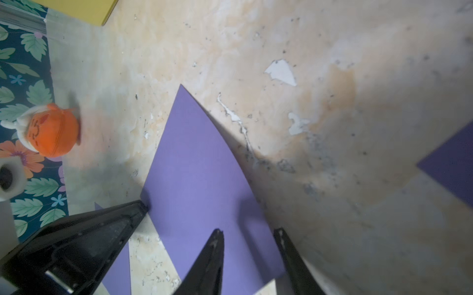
Operator: If this photo were flipped left to right, which half would the orange plush toy seen at (51, 136) appear in, left or right?
Robot: right
Operator: Drag the orange plush toy seen at (51, 136) horizontally toward the nearest side edge of the frame. Which of its sides is at the front, right or left?
Robot: left
